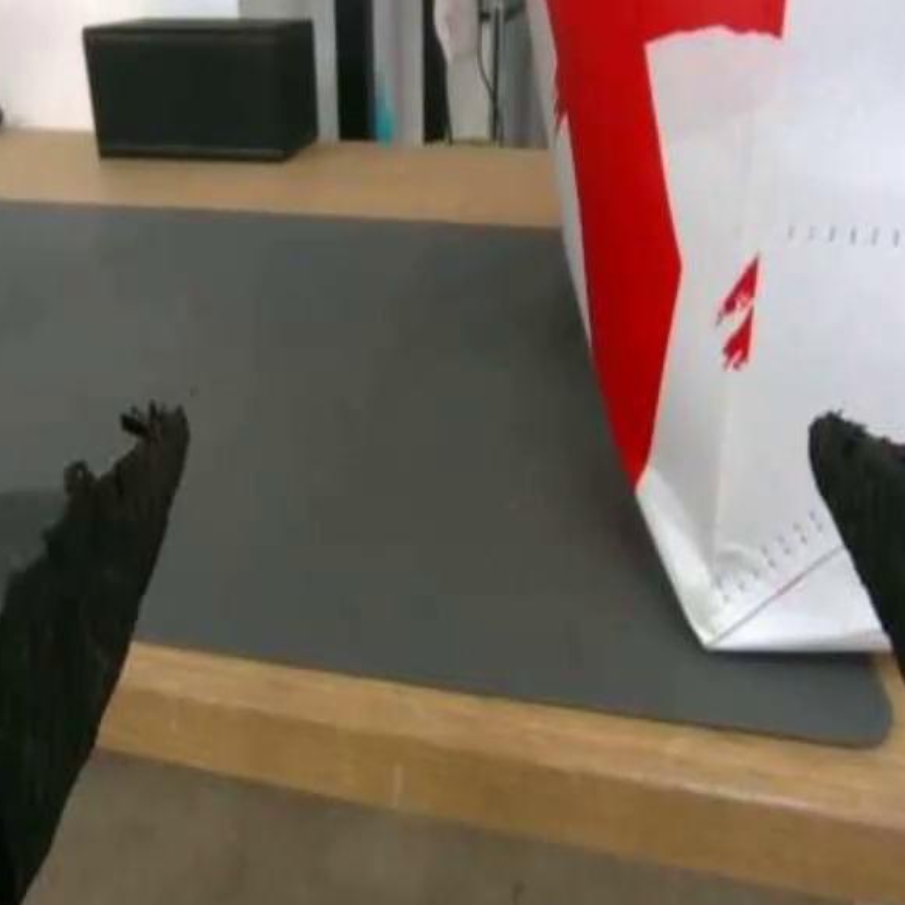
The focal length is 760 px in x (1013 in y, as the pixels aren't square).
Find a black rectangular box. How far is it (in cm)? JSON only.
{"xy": [180, 87], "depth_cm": 74.0}
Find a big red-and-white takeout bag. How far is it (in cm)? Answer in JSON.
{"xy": [867, 118], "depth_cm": 18.8}
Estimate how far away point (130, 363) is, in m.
0.395
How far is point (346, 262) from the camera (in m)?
0.514
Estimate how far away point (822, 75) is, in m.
0.188
